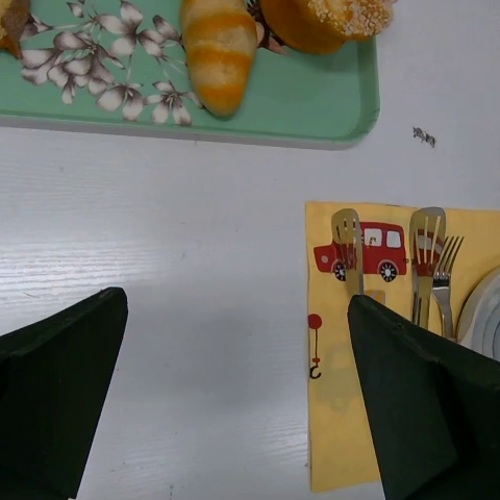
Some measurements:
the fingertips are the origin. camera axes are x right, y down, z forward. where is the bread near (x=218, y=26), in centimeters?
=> (-2.0, -19.5, 16.9)
